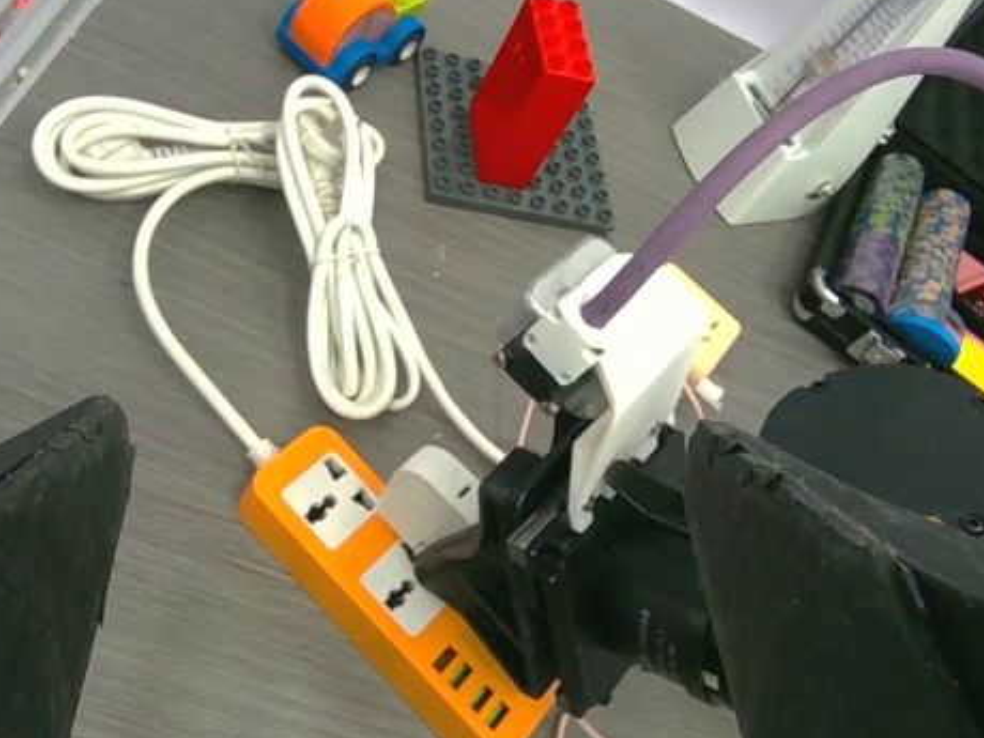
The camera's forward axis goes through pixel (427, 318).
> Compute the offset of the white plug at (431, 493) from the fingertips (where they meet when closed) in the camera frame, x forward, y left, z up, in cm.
(21.6, -0.4, -5.0)
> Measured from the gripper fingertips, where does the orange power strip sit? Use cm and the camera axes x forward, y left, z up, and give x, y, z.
(25.3, 4.7, -5.9)
